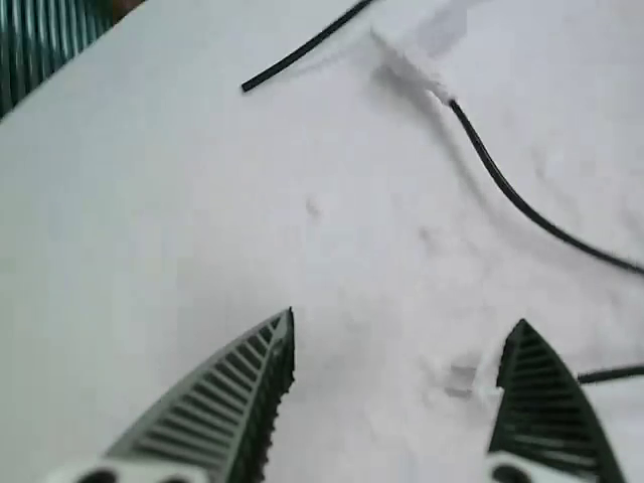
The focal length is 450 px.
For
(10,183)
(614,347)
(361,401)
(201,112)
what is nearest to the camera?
(614,347)

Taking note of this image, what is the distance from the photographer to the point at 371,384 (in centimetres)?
22.4

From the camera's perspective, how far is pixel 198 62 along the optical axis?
12.78 inches

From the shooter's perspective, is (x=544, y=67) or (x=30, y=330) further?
(x=30, y=330)

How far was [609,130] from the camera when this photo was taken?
199 millimetres

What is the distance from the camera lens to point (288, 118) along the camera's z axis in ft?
0.912

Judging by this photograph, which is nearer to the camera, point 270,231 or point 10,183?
point 270,231

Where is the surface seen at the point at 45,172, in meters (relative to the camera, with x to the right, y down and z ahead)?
(-0.235, -0.060, 0.388)

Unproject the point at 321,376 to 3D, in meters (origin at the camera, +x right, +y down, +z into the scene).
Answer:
(-0.001, 0.070, 0.237)

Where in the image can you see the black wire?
[523, 201]

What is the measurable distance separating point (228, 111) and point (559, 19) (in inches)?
7.72

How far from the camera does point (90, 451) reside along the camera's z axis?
1.016 feet

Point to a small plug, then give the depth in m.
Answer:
[411,61], 0.223 m

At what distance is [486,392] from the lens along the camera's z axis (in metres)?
0.200

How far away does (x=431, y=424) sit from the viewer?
0.684 feet

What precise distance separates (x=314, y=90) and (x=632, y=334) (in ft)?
0.667

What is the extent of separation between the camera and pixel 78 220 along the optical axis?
0.355 meters

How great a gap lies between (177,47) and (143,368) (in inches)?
9.07

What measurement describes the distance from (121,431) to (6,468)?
0.469ft
